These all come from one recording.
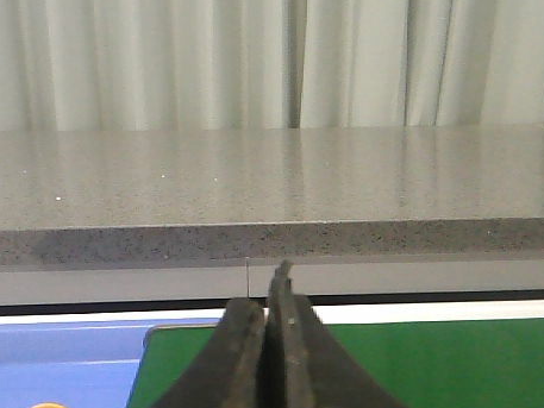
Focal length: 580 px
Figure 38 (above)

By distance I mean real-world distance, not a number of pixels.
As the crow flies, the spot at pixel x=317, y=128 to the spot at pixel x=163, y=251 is 26.9 in.
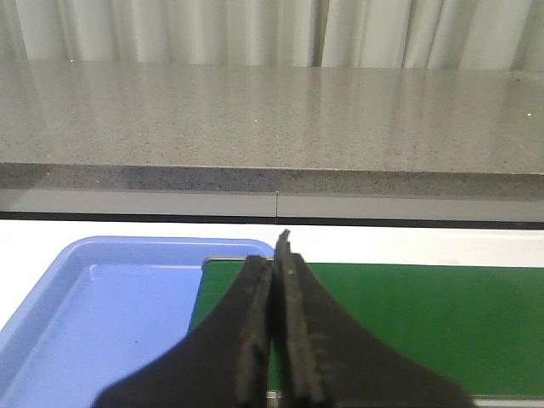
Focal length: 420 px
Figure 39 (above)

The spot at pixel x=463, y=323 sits 14.4 in from the camera.
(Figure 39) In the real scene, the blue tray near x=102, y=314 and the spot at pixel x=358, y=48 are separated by 37.3 in, point to point.
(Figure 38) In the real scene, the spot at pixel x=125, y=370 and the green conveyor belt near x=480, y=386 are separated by 11.6 in, point to point.
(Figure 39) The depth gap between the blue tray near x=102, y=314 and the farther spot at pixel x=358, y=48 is 26.8 in.
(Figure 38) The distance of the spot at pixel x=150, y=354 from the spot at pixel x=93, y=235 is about 8.6 in.
